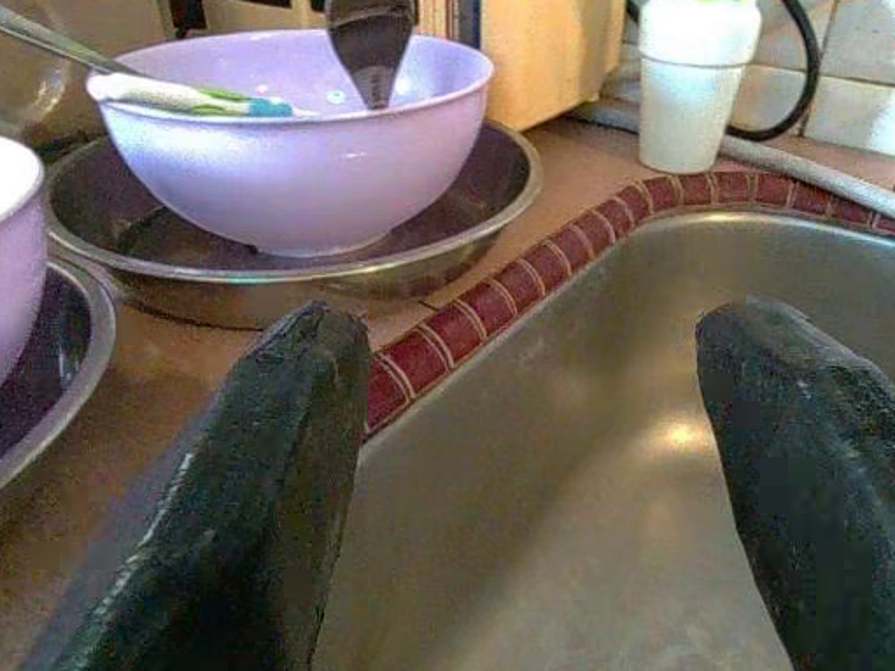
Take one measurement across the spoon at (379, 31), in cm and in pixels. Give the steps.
Actual size ~ 3.0 cm
Edges: (328, 31), (412, 31)
Size in the image = 412 - 328 = 84 px
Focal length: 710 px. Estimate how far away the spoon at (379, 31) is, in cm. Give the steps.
Distance from the camera = focal length * actual size / size in the image = 710 * 3.0 / 84 = 25.4 cm
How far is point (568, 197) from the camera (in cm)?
32.8
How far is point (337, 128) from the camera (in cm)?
21.2
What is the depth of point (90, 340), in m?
0.165
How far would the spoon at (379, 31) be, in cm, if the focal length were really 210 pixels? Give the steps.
Distance from the camera = focal length * actual size / size in the image = 210 * 3.0 / 84 = 7.5 cm
